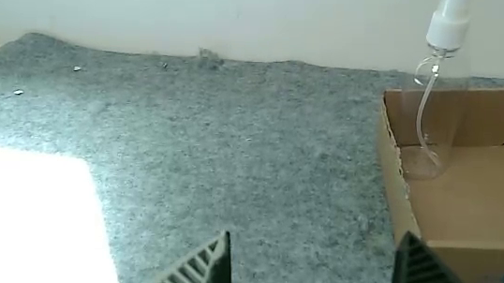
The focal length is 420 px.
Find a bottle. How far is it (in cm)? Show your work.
Pixel: (434, 93)
Edge pixels: (415, 71), (469, 80)
Span in pixels = √((469 - 415)² + (80 - 71)²) = 55 px
Actual span ≈ 4.4 cm
Depth = focal length × actual span / span in pixels = 420 × 4.4 / 55 = 33.6 cm
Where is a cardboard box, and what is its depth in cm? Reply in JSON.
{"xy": [496, 215], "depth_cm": 36.6}
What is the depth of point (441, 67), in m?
0.338
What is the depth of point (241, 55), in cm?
63.7
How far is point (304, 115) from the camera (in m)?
0.486
